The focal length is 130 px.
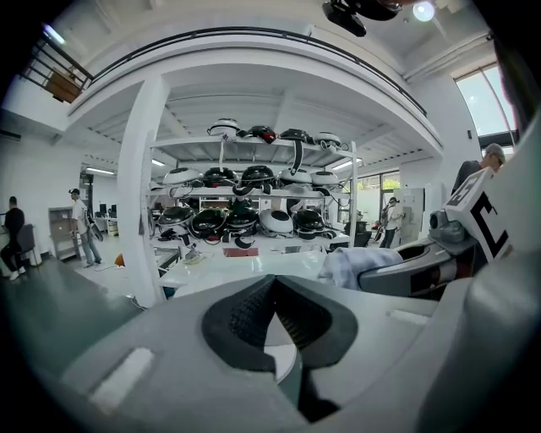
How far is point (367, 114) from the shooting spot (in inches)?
57.44

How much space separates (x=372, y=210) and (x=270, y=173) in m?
4.578

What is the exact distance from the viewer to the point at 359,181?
4.333 m

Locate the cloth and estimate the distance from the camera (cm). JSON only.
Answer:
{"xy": [351, 264], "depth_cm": 13.0}

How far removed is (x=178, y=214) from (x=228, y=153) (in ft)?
2.545

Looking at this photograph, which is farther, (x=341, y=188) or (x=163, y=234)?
(x=341, y=188)

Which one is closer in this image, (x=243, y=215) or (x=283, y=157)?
(x=243, y=215)

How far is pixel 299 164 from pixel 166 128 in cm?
254.8

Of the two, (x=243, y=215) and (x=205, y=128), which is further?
(x=205, y=128)

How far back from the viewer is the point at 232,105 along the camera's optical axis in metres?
1.553

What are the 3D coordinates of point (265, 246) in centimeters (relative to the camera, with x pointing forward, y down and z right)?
(100.4, 26.1, -5.0)

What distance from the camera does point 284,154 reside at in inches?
48.85

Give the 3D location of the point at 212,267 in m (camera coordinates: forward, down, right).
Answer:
(1.268, 0.590, -0.654)

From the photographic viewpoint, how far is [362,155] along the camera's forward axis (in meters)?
3.024

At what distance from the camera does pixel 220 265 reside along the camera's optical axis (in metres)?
1.316

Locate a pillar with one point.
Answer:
(139, 194)

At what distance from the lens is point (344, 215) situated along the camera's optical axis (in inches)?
200.56

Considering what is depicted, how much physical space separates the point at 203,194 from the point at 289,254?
1265 mm

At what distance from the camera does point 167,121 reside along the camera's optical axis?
1.456 m
